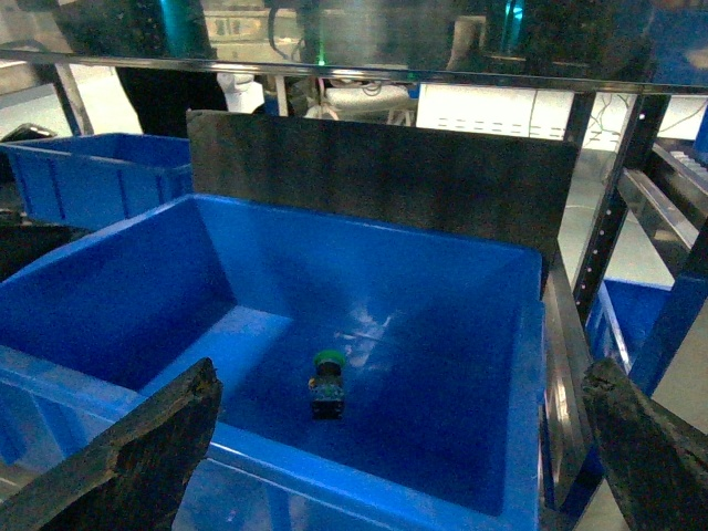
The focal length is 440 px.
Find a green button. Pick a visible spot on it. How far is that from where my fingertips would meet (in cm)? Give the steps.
Where the fingertips would meet: pixel (401, 375), depth ≈ 10.1 cm
Green button: pixel (326, 382), depth ≈ 48.8 cm
Ahead = object depth - fingertip depth = 48.8 - 10.1 = 38.7 cm
Right of the fingertips ≈ -4.8 cm
Down from the fingertips ≈ 9.5 cm
Distance = sqrt(ahead^2 + right^2 + down^2) = sqrt(38.7^2 + (-4.8)^2 + 9.5^2) = 40.1 cm
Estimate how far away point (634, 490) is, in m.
0.083
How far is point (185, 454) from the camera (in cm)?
8.7
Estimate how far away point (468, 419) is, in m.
0.484
